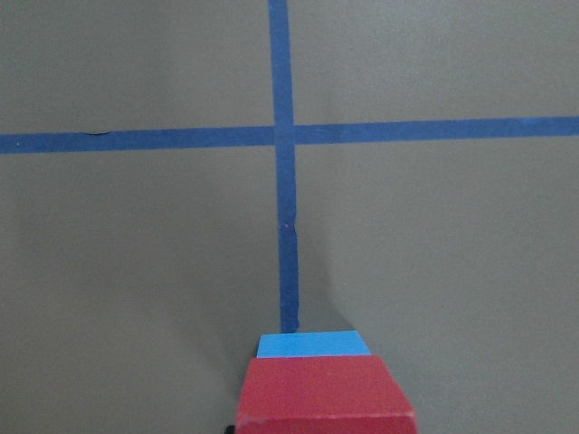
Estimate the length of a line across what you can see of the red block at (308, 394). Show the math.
Actual span ≈ 5.2 cm
Edge pixels: (242, 394), (403, 394)
Span in the image = 403 − 242 = 161 px
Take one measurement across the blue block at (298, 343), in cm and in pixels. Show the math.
Actual span ≈ 5.0 cm
Edge pixels: (258, 345), (364, 342)
Span in the image = √((364 − 258)² + (345 − 342)²) = 106 px
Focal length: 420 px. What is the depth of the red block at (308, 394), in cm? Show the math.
Distance from the camera = focal length × actual span ÷ span in the image = 420 × 5.2 ÷ 161 = 13.6 cm
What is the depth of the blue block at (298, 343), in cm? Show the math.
Distance from the camera = focal length × actual span ÷ span in the image = 420 × 5.0 ÷ 106 = 19.8 cm
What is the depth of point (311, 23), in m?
0.22
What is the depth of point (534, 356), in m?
0.22
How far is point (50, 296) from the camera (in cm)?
21.7
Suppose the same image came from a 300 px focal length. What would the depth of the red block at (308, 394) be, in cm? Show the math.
Distance from the camera = focal length × actual span ÷ span in the image = 300 × 5.2 ÷ 161 = 9.7 cm
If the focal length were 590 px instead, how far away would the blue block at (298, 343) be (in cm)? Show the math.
Distance from the camera = focal length × actual span ÷ span in the image = 590 × 5.0 ÷ 106 = 27.8 cm
